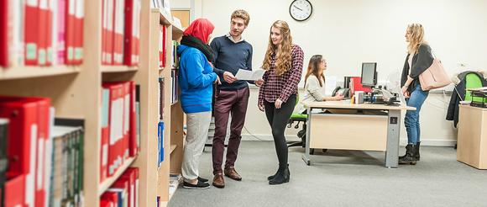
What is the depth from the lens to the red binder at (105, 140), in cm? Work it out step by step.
Edges: (105, 88), (104, 179)
Physical size across the view ≈ 24.7 cm
Size in the image = sqrt((105 - 104)^2 + (179 - 88)^2) = 91 px
Focal length ≈ 450 px
Depth = focal length * physical size / size in the image = 450 * 24.7 / 91 = 122.1 cm
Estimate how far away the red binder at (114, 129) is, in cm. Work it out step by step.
Edges: (109, 82), (113, 174)
Physical size across the view ≈ 26.8 cm
Size in the image = sqrt((113 - 109)^2 + (174 - 82)^2) = 92 px
Depth = focal length * physical size / size in the image = 450 * 26.8 / 92 = 131.1 cm
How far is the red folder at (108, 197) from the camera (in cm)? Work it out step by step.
Edges: (100, 199), (118, 199)
Physical size across the view ≈ 5.3 cm
Size in the image = 118 - 100 = 18 px
Depth = focal length * physical size / size in the image = 450 * 5.3 / 18 = 132.5 cm
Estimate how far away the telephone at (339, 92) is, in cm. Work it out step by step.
Edges: (333, 90), (349, 93)
Physical size across the view ≈ 18.7 cm
Size in the image = sqrt((349 - 333)^2 + (93 - 90)^2) = 16 px
Depth = focal length * physical size / size in the image = 450 * 18.7 / 16 = 525.9 cm
